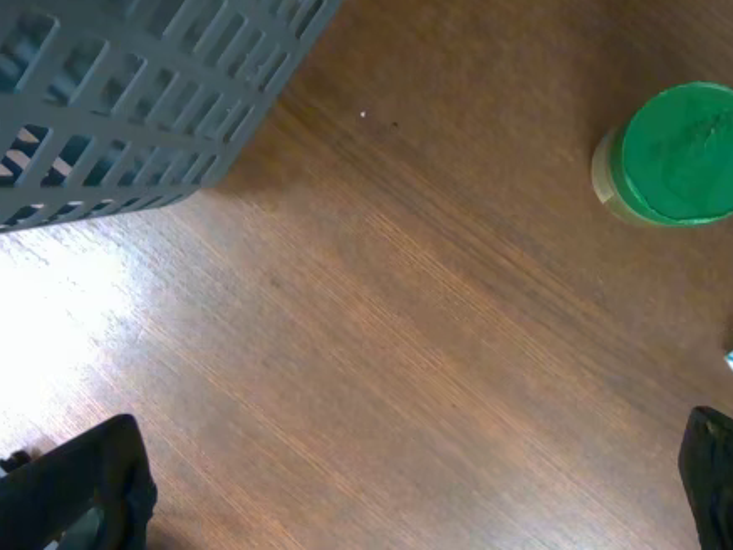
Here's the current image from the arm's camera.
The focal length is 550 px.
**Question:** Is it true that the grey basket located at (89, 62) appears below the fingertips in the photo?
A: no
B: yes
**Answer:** A

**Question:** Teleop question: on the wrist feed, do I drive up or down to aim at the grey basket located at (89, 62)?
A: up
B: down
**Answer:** A

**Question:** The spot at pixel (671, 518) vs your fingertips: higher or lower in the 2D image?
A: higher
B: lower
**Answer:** B

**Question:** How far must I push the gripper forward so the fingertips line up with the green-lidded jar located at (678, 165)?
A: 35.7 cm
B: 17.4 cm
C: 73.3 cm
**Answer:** B

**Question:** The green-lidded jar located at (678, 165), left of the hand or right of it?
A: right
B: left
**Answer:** A

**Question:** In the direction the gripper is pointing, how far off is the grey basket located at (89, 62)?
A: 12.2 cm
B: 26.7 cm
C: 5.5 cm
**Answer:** A

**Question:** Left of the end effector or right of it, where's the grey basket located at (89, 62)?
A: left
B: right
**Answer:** A

